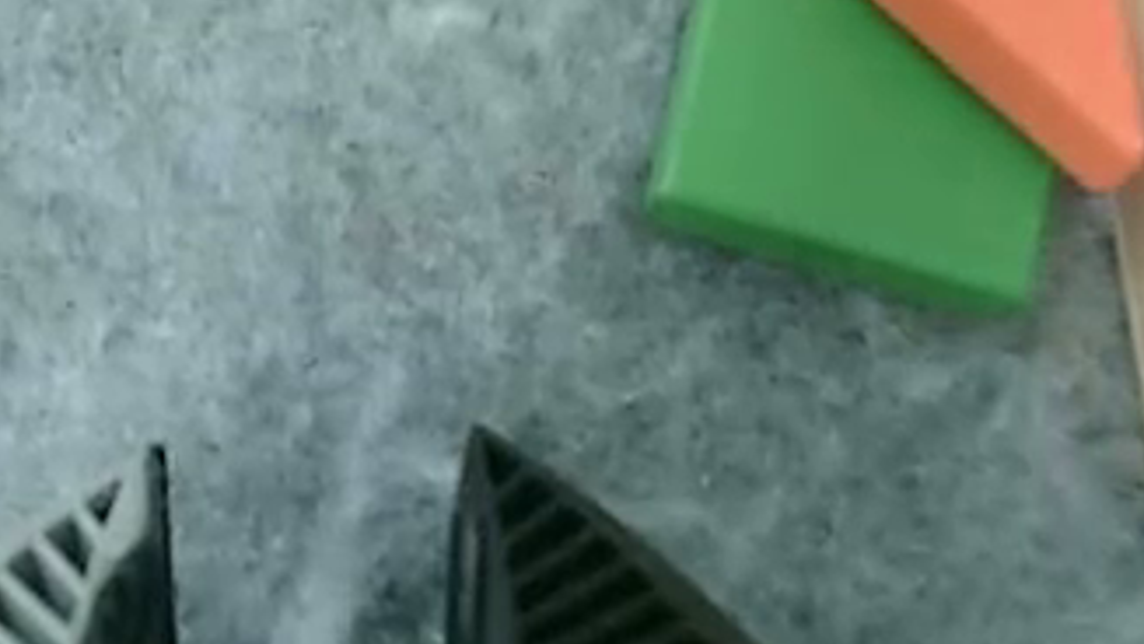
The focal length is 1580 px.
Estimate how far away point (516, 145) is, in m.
0.157
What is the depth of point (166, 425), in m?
0.151
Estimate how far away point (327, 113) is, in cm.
15.8
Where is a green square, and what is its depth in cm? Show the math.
Location: (823, 148)
Edge pixels: (685, 49), (1035, 147)
Size in the image = √((1035 − 685)² + (147 − 49)²) = 363 px
Physical size ≈ 3.3 cm
Depth = focal length × physical size / size in the image = 1580 × 3.3 / 363 = 14.4 cm
